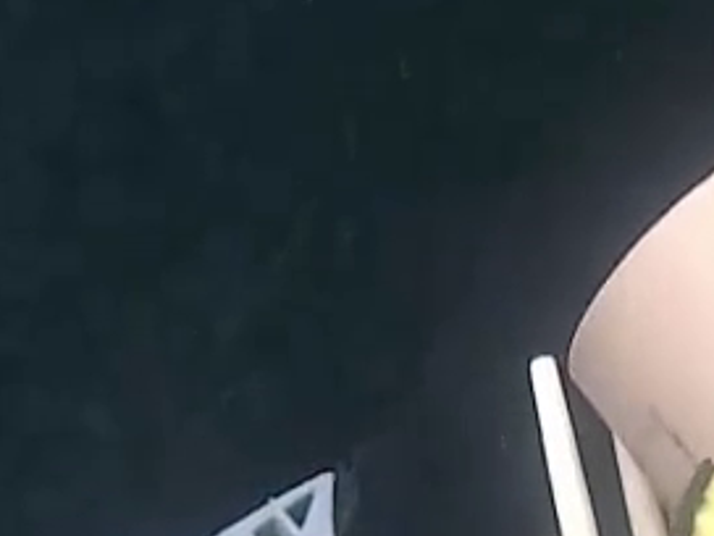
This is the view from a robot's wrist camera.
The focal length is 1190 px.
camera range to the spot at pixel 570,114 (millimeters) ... 226
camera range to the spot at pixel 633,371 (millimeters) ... 166
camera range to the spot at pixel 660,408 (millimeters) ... 163
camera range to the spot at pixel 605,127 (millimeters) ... 224
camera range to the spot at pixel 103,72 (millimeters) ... 233
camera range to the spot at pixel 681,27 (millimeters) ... 236
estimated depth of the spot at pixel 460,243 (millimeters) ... 213
